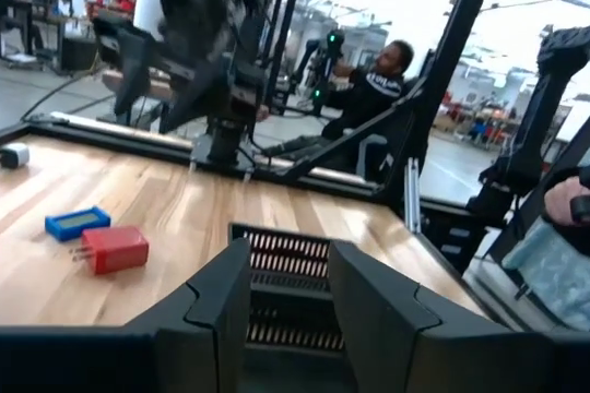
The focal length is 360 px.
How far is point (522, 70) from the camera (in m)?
3.823
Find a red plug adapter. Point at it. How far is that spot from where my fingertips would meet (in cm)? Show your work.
Where the fingertips would meet: at (290, 261), depth ≈ 11.0 cm
Red plug adapter: at (116, 246), depth ≈ 36.7 cm
Ahead = object depth - fingertip depth = 36.7 - 11.0 = 25.7 cm
Right of the fingertips ≈ -15.7 cm
Down from the fingertips ≈ 3.0 cm
Total distance = sqrt(ahead^2 + right^2 + down^2) = sqrt(25.7^2 + (-15.7)^2 + 3.0^2) = 30.3 cm
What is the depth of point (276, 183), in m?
0.747
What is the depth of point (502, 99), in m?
3.949
